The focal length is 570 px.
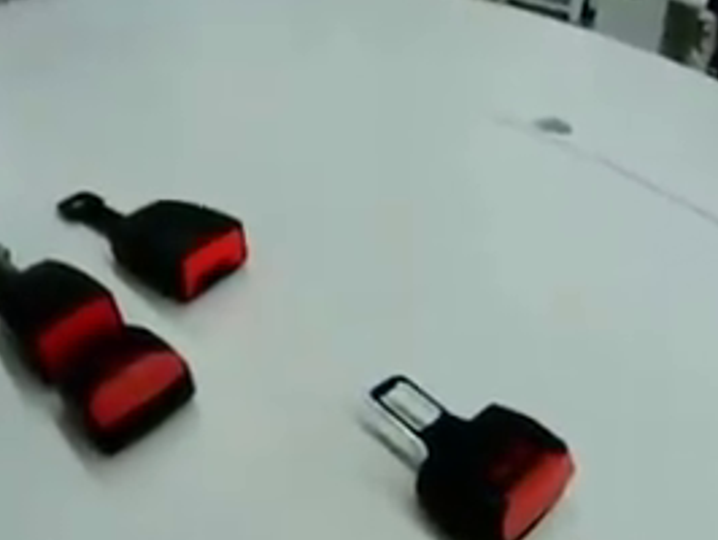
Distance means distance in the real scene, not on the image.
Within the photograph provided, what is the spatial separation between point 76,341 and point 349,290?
0.492ft

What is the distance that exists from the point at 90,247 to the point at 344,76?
1.240 ft

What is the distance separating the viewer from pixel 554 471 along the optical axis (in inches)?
7.88

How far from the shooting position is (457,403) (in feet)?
0.86

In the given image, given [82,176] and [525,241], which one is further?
[82,176]

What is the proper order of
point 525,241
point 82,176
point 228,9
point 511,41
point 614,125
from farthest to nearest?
point 228,9 > point 511,41 > point 614,125 > point 82,176 > point 525,241

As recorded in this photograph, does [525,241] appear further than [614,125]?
No

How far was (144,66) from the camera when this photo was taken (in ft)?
2.14

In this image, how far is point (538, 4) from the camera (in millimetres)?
2763

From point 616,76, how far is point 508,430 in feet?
2.31

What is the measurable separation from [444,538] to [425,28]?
802mm

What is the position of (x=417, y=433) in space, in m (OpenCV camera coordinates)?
(0.025, 0.068, 0.234)

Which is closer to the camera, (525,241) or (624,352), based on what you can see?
(624,352)

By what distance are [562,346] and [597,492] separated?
9.1 centimetres

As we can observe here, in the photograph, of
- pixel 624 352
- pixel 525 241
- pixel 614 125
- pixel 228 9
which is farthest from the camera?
pixel 228 9

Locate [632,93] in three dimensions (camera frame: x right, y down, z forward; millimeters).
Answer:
(373, -237, 686)

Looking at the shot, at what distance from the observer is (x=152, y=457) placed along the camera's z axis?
0.22 m

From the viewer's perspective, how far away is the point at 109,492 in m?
0.21

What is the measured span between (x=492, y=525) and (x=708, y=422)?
159mm

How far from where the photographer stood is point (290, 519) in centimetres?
20.8

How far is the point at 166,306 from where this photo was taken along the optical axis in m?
0.30

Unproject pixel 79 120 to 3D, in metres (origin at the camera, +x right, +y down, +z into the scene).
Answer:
(-0.274, -0.156, 0.515)

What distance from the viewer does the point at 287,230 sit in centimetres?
36.6
